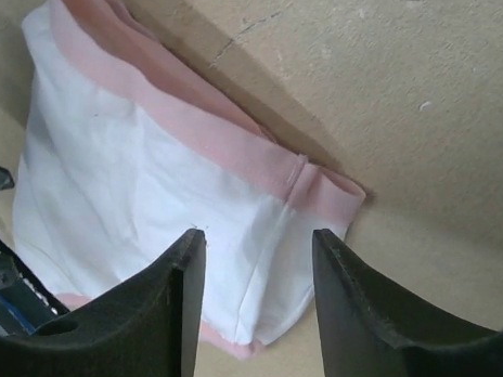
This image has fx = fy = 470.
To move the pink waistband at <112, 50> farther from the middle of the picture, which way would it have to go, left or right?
left
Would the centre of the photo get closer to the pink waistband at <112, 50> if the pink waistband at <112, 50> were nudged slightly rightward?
yes
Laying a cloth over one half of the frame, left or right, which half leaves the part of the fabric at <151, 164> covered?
left
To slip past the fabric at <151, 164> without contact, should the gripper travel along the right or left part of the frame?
right
